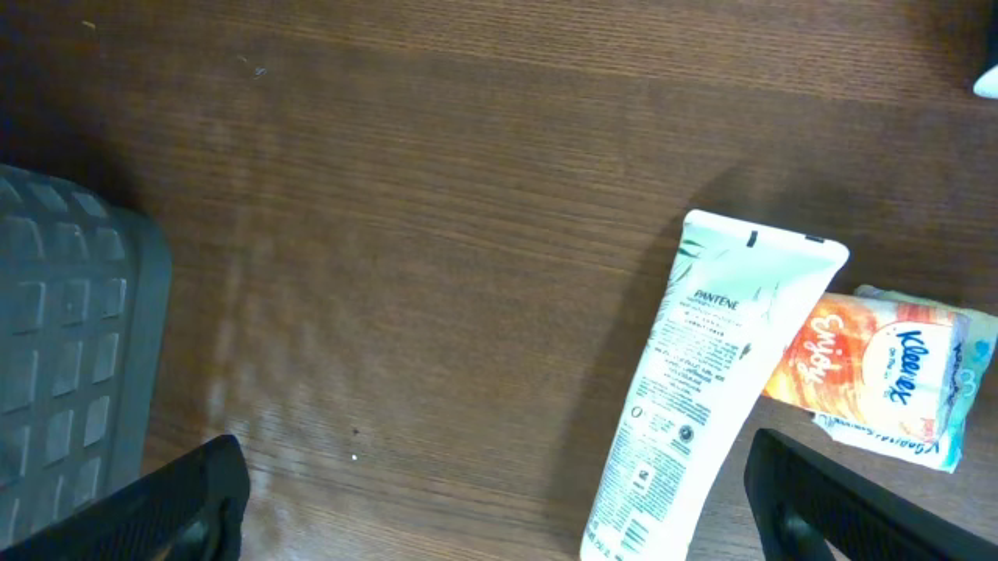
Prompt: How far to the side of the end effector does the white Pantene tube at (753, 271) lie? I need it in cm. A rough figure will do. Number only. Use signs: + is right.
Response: 12

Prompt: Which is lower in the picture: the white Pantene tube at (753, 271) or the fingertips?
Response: The fingertips

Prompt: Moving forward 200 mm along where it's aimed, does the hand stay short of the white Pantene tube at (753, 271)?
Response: Nope

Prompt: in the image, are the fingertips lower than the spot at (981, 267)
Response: Yep

